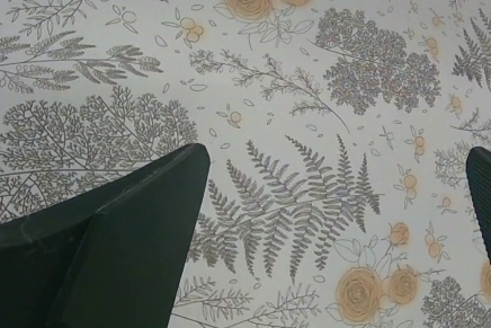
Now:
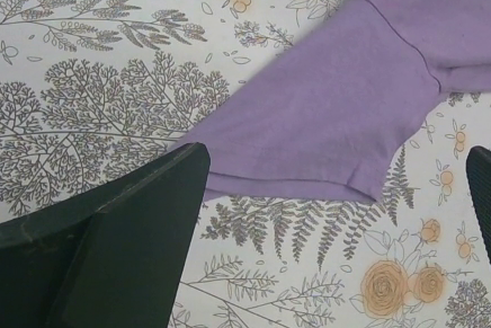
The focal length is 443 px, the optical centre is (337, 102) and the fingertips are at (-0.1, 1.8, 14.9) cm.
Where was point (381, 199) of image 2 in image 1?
[347, 208]
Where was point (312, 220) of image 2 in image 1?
[281, 235]
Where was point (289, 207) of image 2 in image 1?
[258, 225]
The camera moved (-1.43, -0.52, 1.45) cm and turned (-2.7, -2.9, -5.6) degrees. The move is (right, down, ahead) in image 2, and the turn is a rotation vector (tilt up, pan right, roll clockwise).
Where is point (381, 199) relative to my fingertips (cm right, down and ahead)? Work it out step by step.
In image 1: (347, 208)
Lens distortion: small
Without the rotation = (347, 208) rotated by (2.7, 2.9, 5.6) degrees = (360, 188)
Parallax in x = 360 − 381 = -21 px
Pixels from centre = 360 − 337 = 23 px
Depth = (focal length × move right − pixels from centre × move ahead) ÷ parallax = (443 × (-1.43) − 23 × 1.45) ÷ (-21) = (-633.49 − 33.35) ÷ (-21) = -666.84 ÷ (-21) = 31.8 cm
Right of the camera = (x − centre x) × depth ÷ focal length = (381 − 337) × 31.8 ÷ 443 = 3.2 cm
Down from the camera = (y − centre y) × depth ÷ focal length = (199 − 102) × 31.8 ÷ 443 = 7.0 cm
From the fingertips = (right, down, depth) − fingertips = (3.2, 7.0, 31.8) − (-0.1, 1.8, 14.9) = (3.3, 5.2, 16.9) cm
Between the fingers? no
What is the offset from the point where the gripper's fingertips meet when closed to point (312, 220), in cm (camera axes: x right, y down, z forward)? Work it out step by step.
In image 1: (281, 235)
Lens distortion: small
Without the rotation = (281, 235) rotated by (2.7, 2.9, 5.6) degrees = (293, 207)
Parallax in x = 293 − 312 = -19 px
Pixels from centre = 293 − 337 = -44 px
Depth = (focal length × move right − pixels from centre × move ahead) ÷ parallax = (443 × (-1.43) − (-44) × 1.45) ÷ (-19) = (-633.49 − (-63.8)) ÷ (-19) = -569.69 ÷ (-19) = 30.0 cm
Right of the camera = (x − centre x) × depth ÷ focal length = (312 − 337) × 30.0 ÷ 443 = -1.7 cm
Down from the camera = (y − centre y) × depth ÷ focal length = (220 − 102) × 30.0 ÷ 443 = 8.0 cm
From the fingertips = (right, down, depth) − fingertips = (-1.7, 8.0, 30.0) − (-0.1, 1.8, 14.9) = (-1.6, 6.2, 15.1) cm
Between the fingers? no
